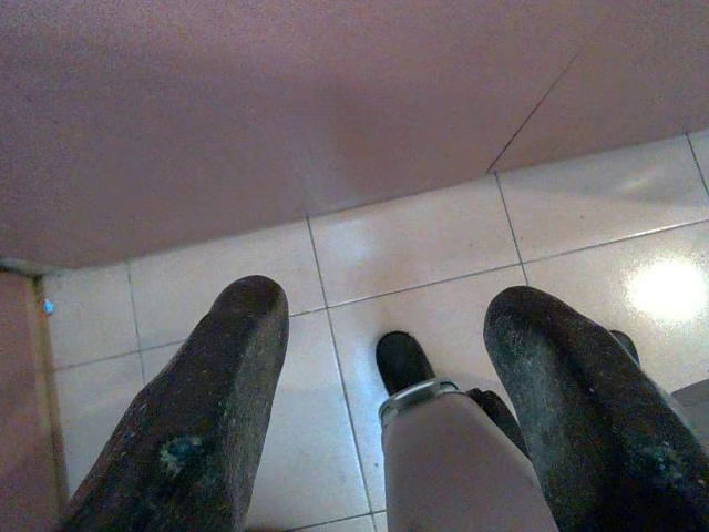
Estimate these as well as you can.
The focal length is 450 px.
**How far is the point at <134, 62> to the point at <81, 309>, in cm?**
Close to 56.6 cm.

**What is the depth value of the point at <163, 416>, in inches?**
About 2.4 in.

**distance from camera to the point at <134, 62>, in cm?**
It's roughly 25.5 cm from the lens.

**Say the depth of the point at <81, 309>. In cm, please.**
69.3 cm.

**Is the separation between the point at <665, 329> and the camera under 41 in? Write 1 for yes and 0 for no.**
1

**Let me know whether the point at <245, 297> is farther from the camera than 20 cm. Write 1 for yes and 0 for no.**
0

